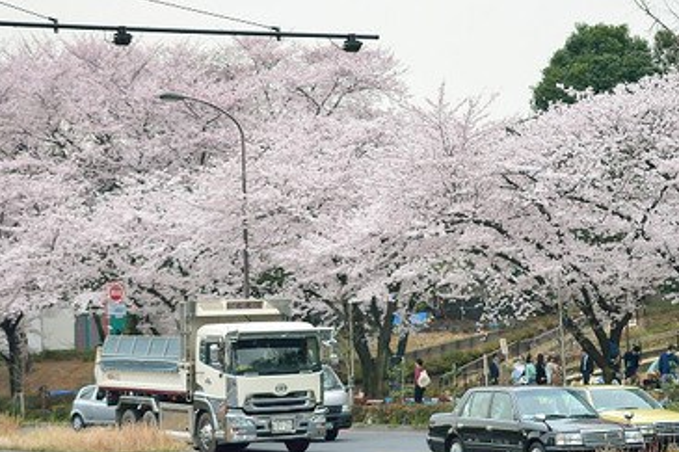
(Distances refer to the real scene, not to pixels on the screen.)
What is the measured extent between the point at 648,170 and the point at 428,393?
1553cm

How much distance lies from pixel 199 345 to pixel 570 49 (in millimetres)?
47202

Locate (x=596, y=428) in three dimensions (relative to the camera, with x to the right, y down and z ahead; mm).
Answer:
(3940, 3113, 23623)

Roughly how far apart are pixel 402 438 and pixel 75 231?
1955cm

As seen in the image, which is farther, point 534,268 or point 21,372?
point 21,372

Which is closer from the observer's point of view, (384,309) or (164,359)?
(164,359)

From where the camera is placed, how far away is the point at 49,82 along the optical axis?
61.2 meters

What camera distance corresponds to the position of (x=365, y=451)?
32.8 meters

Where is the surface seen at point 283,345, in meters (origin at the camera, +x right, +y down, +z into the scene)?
(-1.16, 2.49, 32.56)

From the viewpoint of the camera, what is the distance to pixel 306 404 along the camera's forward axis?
107ft

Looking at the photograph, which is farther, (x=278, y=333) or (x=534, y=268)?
(x=534, y=268)

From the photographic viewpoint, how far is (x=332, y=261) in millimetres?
48351

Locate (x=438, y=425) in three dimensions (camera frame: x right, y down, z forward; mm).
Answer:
(1702, 3431, 26665)

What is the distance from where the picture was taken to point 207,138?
5926 cm

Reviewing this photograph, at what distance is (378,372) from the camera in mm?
51045

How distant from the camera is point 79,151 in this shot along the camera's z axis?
60.9 metres

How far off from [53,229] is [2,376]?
65.6 ft

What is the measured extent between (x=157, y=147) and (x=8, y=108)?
22.2 feet

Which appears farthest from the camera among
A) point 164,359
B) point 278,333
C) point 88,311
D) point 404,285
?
point 88,311

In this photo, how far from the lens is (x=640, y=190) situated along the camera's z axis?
40.3 meters

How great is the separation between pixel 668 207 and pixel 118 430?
14.6m

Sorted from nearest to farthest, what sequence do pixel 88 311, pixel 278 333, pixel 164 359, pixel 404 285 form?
pixel 278 333 < pixel 164 359 < pixel 404 285 < pixel 88 311

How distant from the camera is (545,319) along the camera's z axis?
68794mm
